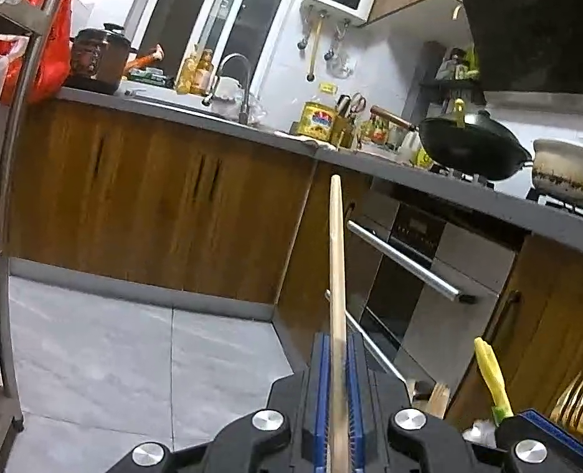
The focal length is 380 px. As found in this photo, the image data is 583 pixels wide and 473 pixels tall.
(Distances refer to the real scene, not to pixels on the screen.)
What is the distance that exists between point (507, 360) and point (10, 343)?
0.969m

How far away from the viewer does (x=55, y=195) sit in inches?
50.66

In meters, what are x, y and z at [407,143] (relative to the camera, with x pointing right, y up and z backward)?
(0.533, 0.442, -1.704)

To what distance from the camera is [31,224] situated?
1.288m

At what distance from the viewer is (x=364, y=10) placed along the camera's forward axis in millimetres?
1753

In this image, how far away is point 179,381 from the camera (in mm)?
1119

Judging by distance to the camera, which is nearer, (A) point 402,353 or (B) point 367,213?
(A) point 402,353

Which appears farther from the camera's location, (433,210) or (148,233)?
(148,233)

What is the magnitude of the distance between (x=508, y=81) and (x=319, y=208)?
873 millimetres

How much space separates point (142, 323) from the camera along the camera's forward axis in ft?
4.528

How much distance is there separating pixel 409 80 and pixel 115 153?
4.797 feet

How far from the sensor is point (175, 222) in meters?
1.453

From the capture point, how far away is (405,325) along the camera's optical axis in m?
0.789

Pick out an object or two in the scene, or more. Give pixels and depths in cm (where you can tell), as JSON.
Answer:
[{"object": "oven", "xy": [420, 281]}, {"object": "wok", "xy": [470, 145], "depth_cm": 97.3}, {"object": "wooden chopstick", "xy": [337, 294], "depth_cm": 14.5}]

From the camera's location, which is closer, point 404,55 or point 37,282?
point 37,282

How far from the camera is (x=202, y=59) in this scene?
185.8 cm

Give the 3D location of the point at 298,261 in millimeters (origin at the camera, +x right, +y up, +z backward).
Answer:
(25, -97, -1514)

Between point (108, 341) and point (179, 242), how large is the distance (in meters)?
0.485
